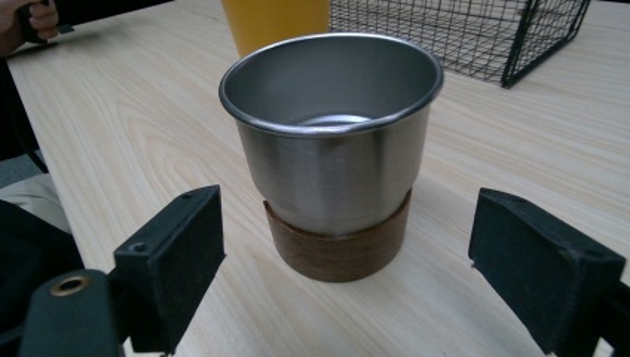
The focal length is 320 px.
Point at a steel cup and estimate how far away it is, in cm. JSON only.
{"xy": [335, 149], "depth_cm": 9.4}
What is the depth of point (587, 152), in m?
0.197
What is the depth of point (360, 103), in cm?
15.5
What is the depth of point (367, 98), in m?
0.152
